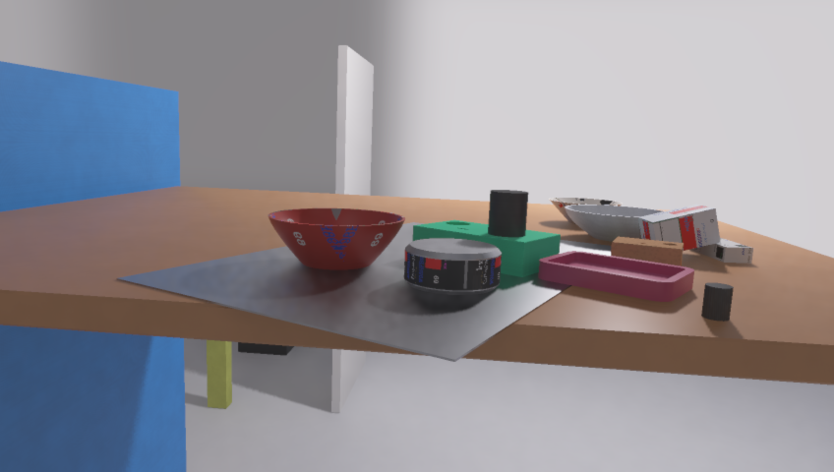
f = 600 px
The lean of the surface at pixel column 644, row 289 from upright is 0°.
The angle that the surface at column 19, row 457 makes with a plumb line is 0°.
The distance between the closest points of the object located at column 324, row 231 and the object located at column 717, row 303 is 269mm.
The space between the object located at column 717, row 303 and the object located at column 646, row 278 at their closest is 33mm.
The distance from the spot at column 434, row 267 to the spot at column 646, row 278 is 182mm.
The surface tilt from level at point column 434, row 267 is 90°.
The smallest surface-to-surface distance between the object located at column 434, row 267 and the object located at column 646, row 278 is 51mm.
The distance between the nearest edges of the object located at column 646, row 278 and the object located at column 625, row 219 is 174mm.
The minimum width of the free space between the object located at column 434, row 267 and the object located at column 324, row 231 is 29mm.
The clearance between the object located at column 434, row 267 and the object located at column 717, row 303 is 161mm.
